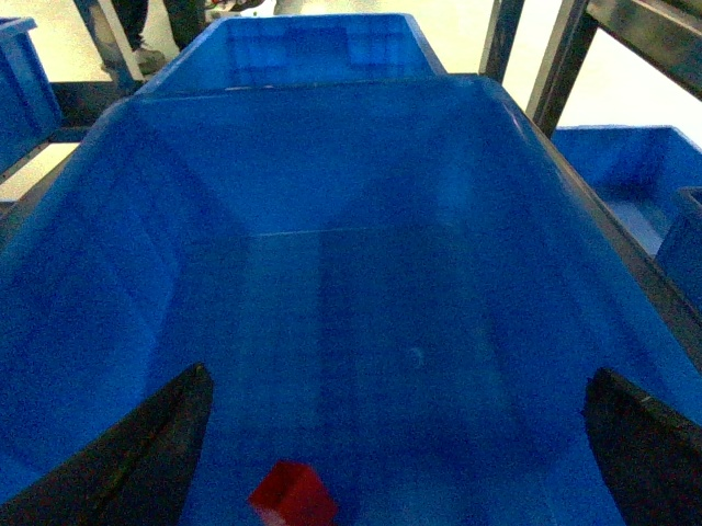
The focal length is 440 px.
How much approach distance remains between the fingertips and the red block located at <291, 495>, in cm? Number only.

7.0

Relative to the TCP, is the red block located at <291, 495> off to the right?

No

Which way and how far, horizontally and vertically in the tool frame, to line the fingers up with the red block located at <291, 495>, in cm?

left: 4.6, then down: 15.6

